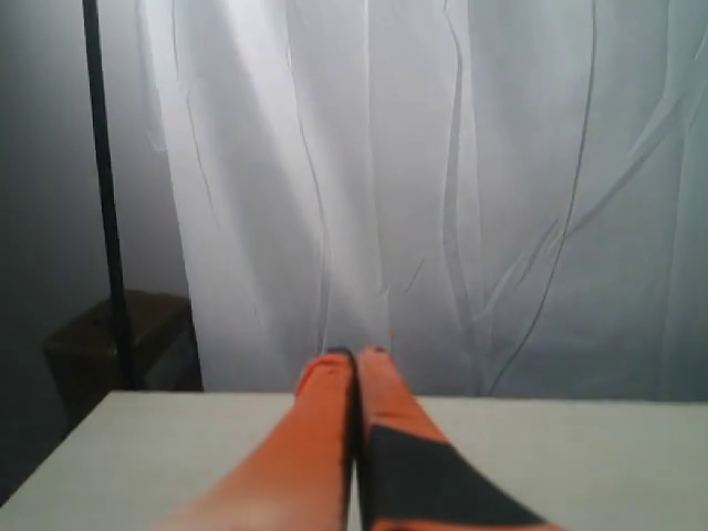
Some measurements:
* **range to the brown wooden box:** 913 mm
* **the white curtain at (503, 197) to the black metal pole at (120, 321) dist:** 626 mm
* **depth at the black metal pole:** 878 mm
